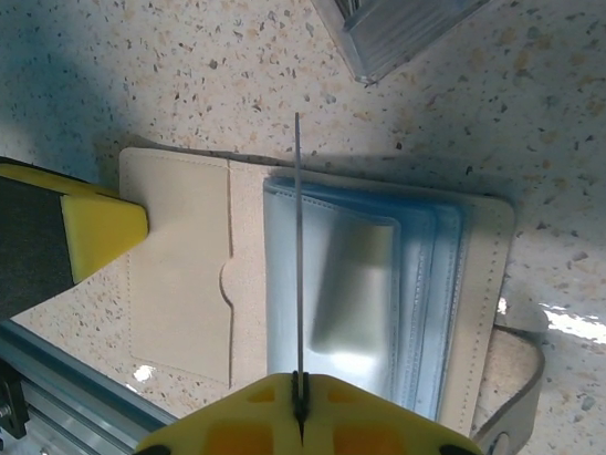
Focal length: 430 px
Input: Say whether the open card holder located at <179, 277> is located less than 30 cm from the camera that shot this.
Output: yes
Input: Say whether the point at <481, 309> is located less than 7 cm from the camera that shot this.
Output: no
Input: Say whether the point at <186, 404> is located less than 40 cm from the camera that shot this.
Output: yes
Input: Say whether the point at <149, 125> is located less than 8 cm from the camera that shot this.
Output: no
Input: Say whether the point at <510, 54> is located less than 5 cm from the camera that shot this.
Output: no
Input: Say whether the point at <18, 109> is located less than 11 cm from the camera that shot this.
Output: no
